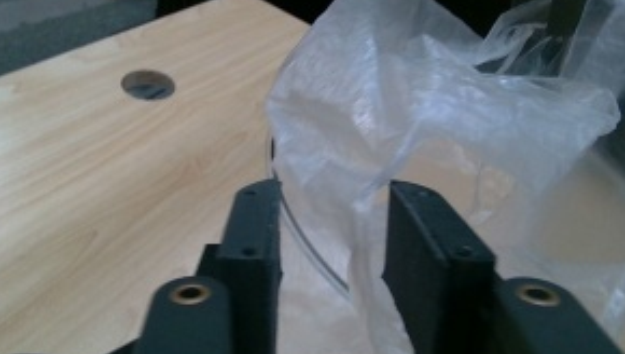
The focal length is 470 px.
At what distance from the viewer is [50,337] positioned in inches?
9.91

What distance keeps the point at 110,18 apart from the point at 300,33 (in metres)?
1.433

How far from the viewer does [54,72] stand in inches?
16.38

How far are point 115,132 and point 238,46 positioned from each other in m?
0.198

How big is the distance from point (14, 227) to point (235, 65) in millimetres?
278

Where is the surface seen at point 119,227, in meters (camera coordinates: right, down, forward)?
(-0.133, 0.035, 0.316)

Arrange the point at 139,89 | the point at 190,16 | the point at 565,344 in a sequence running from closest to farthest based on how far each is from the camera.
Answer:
the point at 565,344
the point at 139,89
the point at 190,16

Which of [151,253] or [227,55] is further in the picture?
[227,55]

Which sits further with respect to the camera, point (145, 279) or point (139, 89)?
point (139, 89)

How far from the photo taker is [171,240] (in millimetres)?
319

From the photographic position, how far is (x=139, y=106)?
412mm

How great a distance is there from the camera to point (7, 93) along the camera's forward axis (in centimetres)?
38.1

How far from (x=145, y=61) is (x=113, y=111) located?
86 mm

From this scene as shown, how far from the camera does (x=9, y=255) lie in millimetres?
280

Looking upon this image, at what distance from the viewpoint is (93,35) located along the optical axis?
162.6 centimetres

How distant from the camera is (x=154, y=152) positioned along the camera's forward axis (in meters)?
0.376

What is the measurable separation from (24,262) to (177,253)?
0.093 m

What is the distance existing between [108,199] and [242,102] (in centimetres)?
17.0

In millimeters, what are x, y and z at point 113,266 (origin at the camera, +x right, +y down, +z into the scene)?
(-128, 58, 293)

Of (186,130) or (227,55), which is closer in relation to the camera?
(186,130)

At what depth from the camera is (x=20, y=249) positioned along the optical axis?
0.285m

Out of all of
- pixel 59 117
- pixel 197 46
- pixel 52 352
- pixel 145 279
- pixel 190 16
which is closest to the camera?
pixel 52 352

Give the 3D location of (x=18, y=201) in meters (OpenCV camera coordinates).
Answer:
(-0.201, 0.017, 0.310)
